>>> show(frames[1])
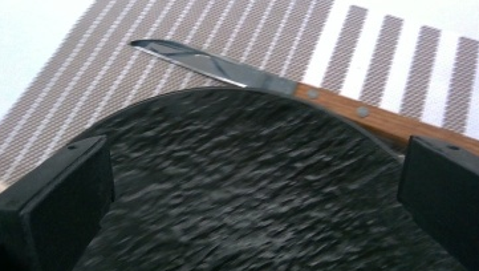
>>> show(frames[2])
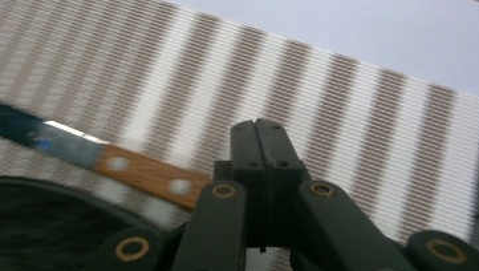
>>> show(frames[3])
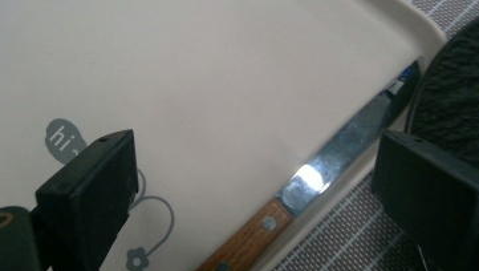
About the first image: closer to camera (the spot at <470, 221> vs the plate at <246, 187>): the spot at <470, 221>
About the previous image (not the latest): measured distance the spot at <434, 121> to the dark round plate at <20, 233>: 0.174 metres
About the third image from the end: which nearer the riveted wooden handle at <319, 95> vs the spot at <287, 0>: the riveted wooden handle at <319, 95>
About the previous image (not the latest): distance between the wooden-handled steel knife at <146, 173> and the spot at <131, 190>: 0.014 metres
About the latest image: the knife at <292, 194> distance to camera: 0.140 metres
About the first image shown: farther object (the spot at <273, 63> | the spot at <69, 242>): the spot at <273, 63>
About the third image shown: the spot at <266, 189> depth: 0.144 metres
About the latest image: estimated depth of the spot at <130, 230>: 0.140 metres
